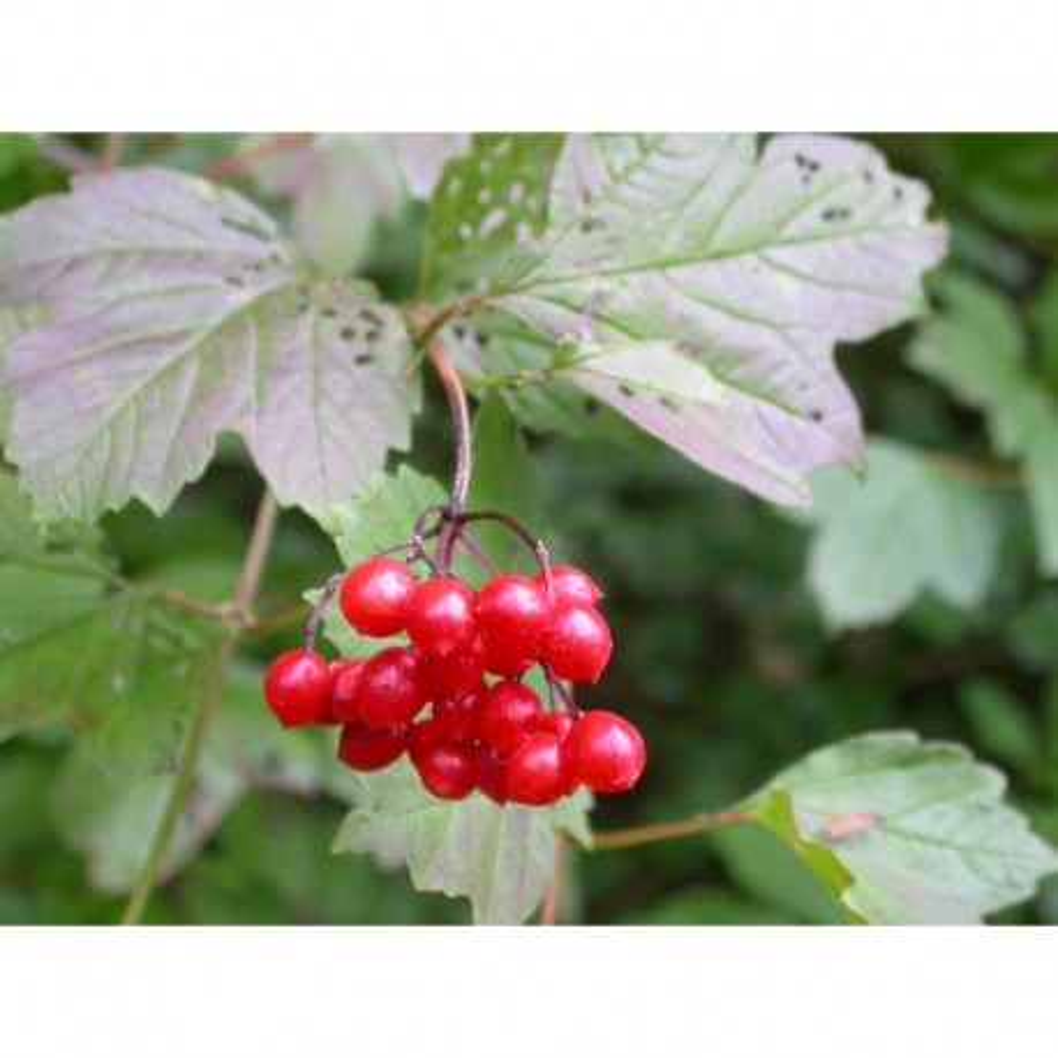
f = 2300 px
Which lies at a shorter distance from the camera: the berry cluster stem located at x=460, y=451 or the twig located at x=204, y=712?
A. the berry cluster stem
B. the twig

A.

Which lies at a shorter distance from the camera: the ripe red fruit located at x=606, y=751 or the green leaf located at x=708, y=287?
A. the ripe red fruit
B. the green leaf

A.

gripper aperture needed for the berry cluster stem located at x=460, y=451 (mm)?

2 millimetres

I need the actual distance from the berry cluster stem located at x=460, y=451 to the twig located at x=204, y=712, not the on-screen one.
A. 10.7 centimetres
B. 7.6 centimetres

B.

